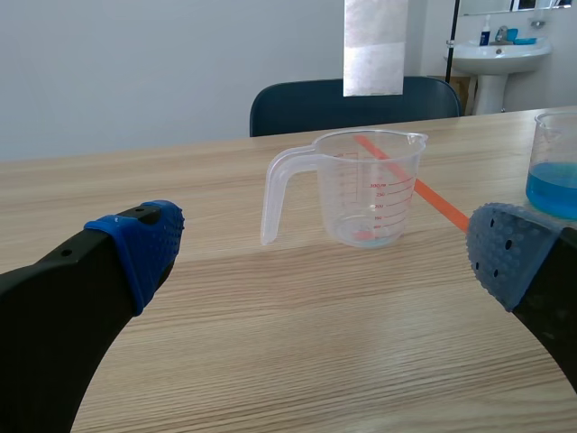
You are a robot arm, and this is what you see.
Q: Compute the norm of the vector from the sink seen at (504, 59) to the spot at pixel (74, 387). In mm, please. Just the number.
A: 2571
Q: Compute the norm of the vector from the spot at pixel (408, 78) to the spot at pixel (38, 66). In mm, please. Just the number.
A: 883
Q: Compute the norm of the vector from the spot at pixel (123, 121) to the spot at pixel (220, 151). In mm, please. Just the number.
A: 501
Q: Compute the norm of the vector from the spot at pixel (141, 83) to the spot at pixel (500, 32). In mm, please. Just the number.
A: 2257
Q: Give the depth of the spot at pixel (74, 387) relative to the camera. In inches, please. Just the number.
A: 2.8
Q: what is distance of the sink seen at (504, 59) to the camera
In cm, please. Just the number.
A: 205.8
